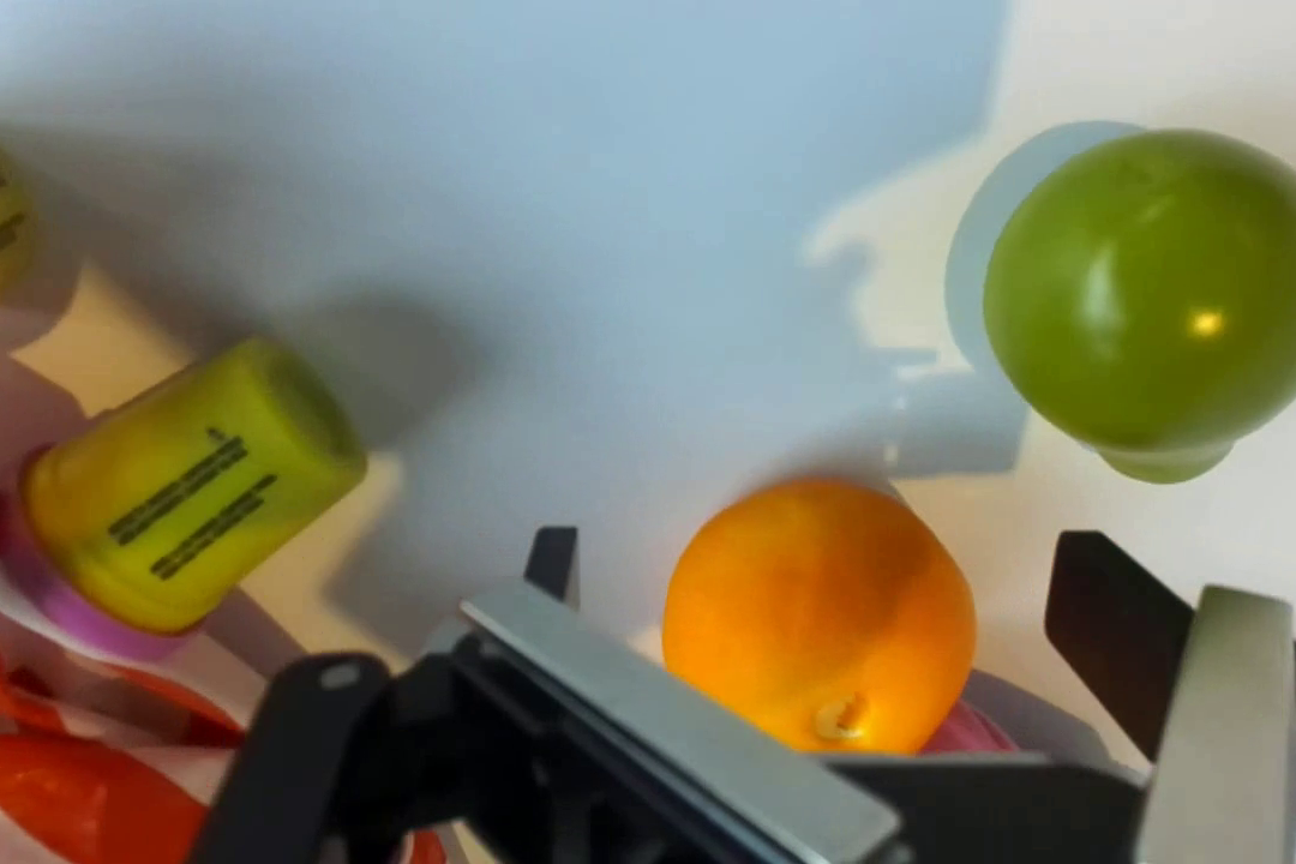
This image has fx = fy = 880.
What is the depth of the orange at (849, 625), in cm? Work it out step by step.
True size ≈ 7.3 cm
Endpoints: (699, 532), (960, 695)
Size in pixels = √((960 − 699)² + (695 − 532)²) = 308 px
Depth = focal length × true size ÷ size in pixels = 880 × 7.3 ÷ 308 = 20.9 cm
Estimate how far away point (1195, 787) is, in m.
0.082
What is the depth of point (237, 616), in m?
0.235
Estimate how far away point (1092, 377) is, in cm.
17.8
